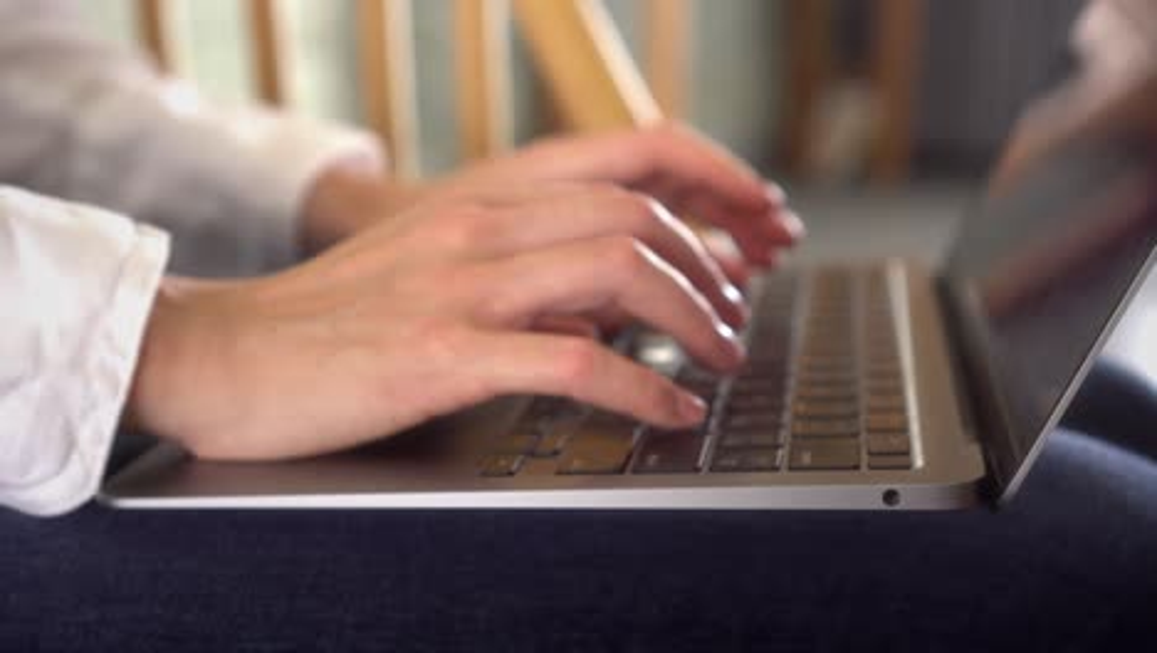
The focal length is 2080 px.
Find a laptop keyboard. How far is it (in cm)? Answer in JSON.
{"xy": [757, 406], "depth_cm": 55.3}
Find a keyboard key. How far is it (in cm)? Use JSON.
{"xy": [599, 448], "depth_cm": 51.6}
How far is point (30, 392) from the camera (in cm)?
51.2
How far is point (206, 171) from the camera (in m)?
0.784
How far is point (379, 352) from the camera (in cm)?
52.1
